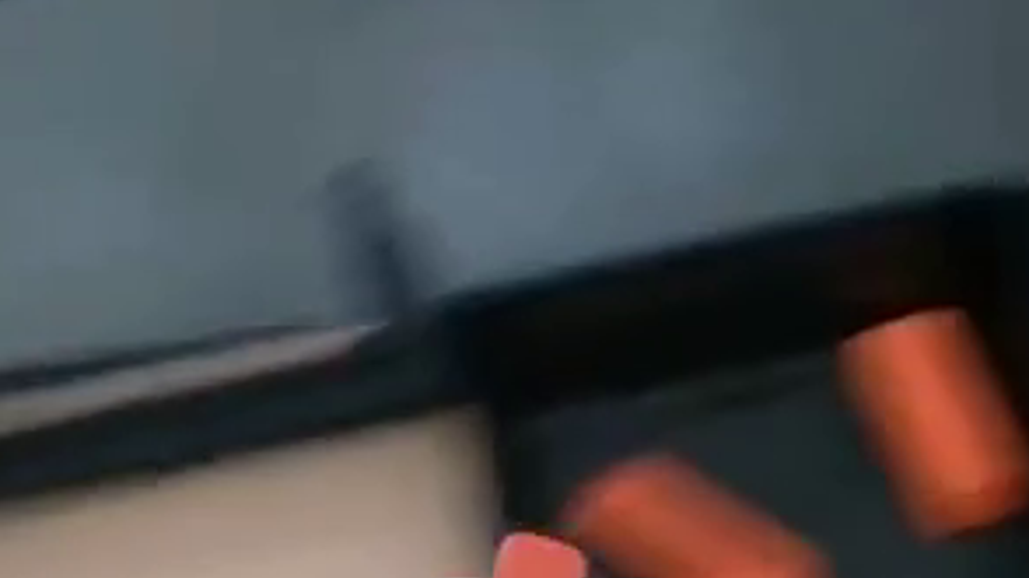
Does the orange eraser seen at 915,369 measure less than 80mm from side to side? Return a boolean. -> True
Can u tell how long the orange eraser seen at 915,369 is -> 59mm.
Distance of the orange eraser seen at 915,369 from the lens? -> 298mm.
